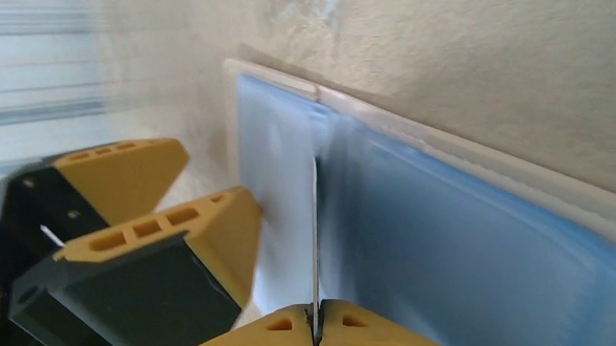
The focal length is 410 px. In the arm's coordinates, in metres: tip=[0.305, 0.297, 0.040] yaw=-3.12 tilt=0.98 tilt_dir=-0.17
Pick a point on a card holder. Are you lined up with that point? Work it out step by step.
Card holder: pixel (457, 260)
Where the gripper would land if lowered straight down: (409, 283)
Offset right in the picture ≈ 0.013 m
Offset up in the picture ≈ 0.014 m
Picture right, in the arm's axes = (cos(yaw), sin(yaw)) = (cos(-3.12), sin(-3.12)) = (-1.000, -0.022)
Picture up, in the arm's axes = (-sin(yaw), cos(yaw)) = (0.022, -1.000)
Move = offset right · picture right + offset up · picture up = 0.013 · (-1.000, -0.022) + 0.014 · (0.022, -1.000) = (-0.013, -0.014) m
Target = tip + move = (0.305, 0.297) + (-0.013, -0.014) = (0.292, 0.283) m
Length of the move = √((-0.013)² + (-0.014)²) = 0.019 m
Lined up (within 0.02 m)? 0.019 < 0.02, so yes
